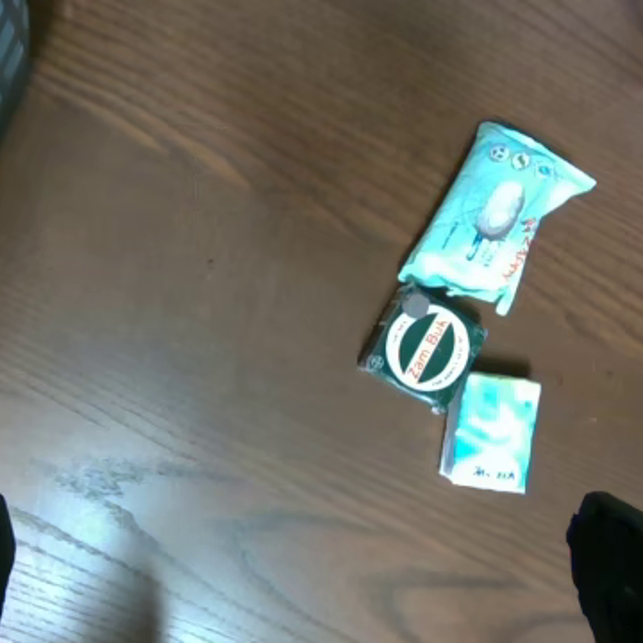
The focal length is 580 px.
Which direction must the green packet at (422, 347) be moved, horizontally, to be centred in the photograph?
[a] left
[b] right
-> a
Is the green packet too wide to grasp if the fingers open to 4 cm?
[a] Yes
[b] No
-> a
